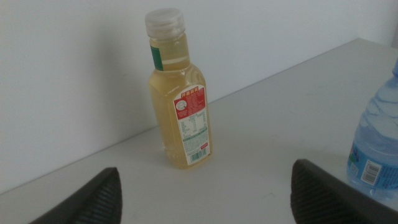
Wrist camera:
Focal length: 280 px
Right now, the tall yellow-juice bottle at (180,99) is 0.20 m from the gripper tips.
